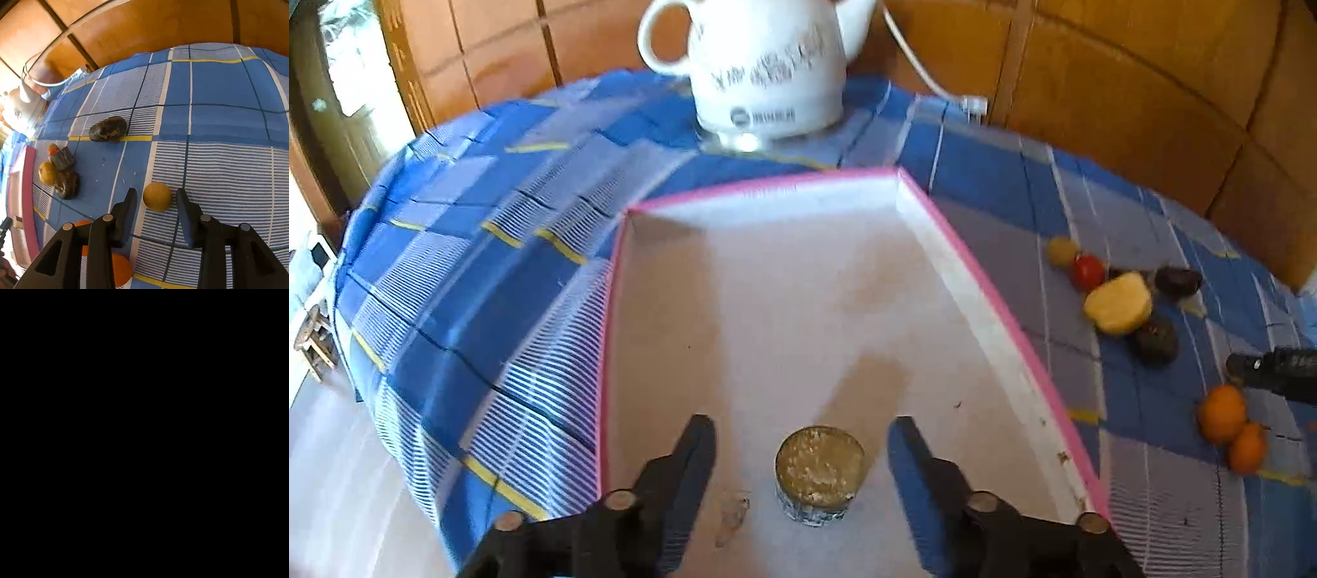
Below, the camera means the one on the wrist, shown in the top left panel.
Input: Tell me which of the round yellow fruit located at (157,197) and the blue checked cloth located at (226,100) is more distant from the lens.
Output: The blue checked cloth.
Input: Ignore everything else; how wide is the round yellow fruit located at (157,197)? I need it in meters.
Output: 0.026 meters.
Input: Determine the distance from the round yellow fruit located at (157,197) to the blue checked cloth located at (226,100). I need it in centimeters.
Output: 13.8 centimeters.
